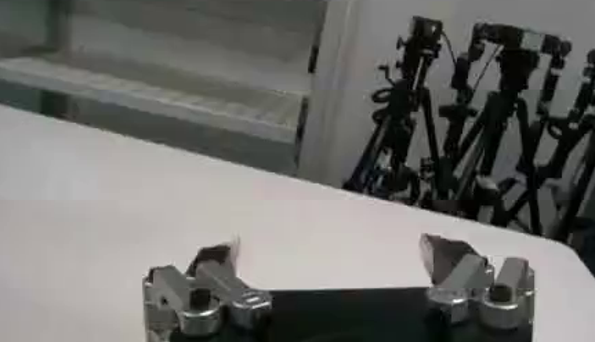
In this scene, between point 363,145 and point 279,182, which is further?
point 363,145

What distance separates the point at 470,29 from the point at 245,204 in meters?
1.245

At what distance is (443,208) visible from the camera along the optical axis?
1253 mm

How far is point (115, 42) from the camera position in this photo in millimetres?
1551

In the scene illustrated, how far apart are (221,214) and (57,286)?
195 mm

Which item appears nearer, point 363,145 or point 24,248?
point 24,248

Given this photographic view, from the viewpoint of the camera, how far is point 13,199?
508 mm

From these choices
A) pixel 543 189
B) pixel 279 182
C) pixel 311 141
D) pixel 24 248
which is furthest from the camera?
pixel 543 189

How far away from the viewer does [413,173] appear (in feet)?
3.998

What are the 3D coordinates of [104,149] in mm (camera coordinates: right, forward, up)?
(-275, 666, 31)

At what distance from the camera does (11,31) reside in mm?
1409

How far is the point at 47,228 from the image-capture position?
47.0 cm

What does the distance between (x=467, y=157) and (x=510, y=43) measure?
0.326 metres

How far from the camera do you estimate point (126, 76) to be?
1.387 meters

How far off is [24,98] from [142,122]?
1.302 ft

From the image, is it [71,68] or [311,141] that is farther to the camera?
[71,68]

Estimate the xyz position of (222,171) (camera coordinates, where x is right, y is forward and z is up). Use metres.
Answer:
(-0.105, 0.658, 0.000)

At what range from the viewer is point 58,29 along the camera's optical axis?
1.554 meters

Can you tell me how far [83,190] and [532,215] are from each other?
3.943 feet

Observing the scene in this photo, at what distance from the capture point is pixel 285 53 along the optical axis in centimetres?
145.4

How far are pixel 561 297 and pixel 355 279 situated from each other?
239 mm

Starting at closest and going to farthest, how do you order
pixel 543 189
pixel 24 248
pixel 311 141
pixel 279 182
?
pixel 24 248 < pixel 279 182 < pixel 311 141 < pixel 543 189

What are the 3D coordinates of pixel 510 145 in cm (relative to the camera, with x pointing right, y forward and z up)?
(62.7, 130.8, 7.5)
